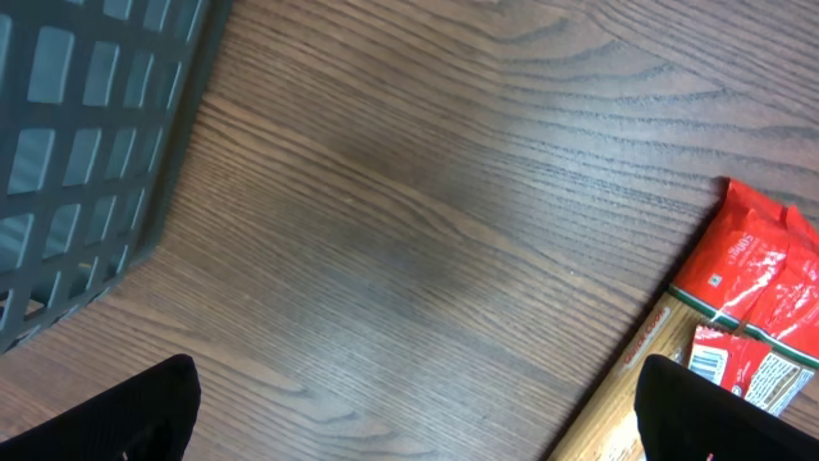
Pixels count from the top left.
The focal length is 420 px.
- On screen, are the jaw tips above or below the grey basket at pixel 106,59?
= below
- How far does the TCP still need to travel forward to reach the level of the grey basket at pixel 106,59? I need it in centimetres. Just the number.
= 10.9
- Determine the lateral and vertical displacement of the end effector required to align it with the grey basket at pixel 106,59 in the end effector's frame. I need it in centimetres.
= left 12.3; up 6.2
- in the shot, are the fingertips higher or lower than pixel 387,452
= higher
